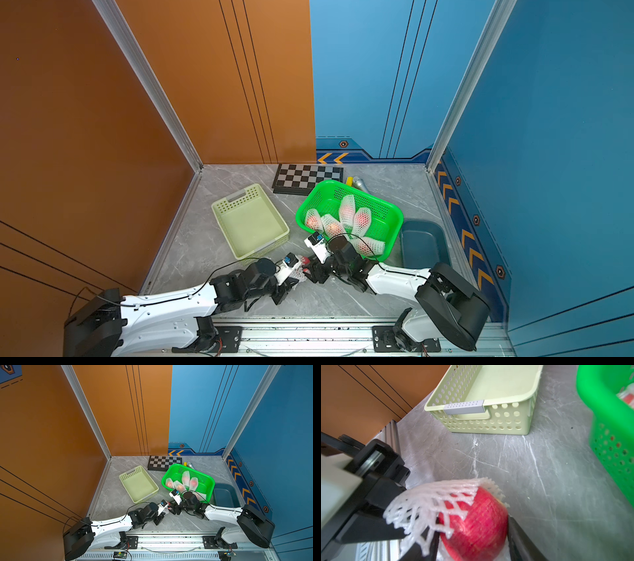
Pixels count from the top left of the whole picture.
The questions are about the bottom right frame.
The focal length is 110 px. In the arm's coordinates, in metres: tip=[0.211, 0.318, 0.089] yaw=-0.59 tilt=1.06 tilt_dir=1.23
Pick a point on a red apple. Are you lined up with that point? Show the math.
Red apple: pixel (473, 523)
Spot straight below the gripper: (474, 523)
Error right in the picture: about 0.008 m
Error up in the picture: about -0.002 m
Picture right, in the arm's axes = (cos(yaw), sin(yaw)) = (cos(-0.59), sin(-0.59)) = (0.831, -0.556)
Picture up, in the arm's axes = (-sin(yaw), cos(yaw)) = (0.556, 0.831)
Move = error right * picture right + error up * picture up = 0.008 * (0.831, -0.556) + (-0.002) * (0.556, 0.831) = (0.006, -0.006) m
Target = tip + move = (0.211, 0.318) + (0.006, -0.006) = (0.217, 0.312) m
Length of the move = sqrt(0.006^2 + (-0.006)^2) = 0.008 m
Lined up (within 0.02 m)? 0.008 < 0.02, so yes
